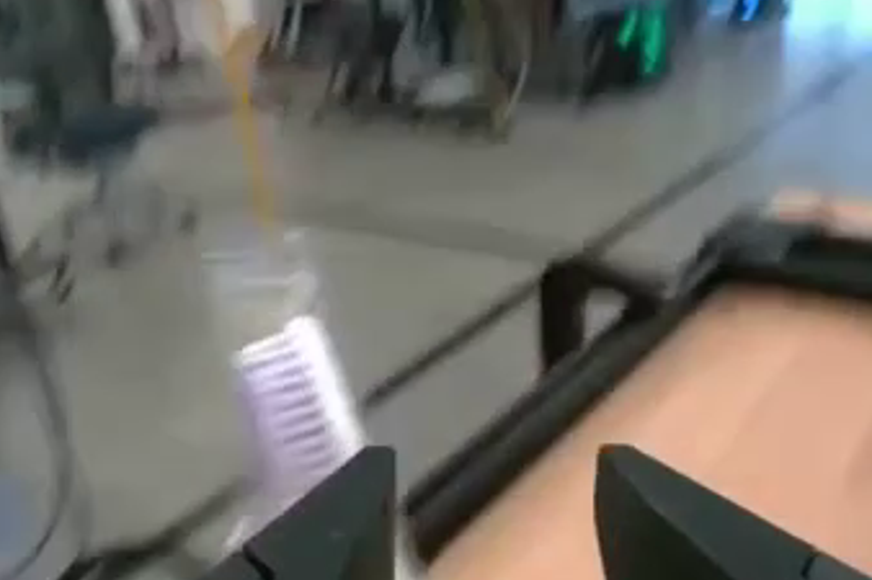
Question: Give the two-axis move, ignoring depth, that centers the gripper on the white toothbrush at (297,403). Measure in m. Count right and up as positive.
Answer: [-0.028, +0.001]

Question: Work out how far the white toothbrush at (297,403) is from the camera's viewpoint. Measure in m.
Answer: 0.127

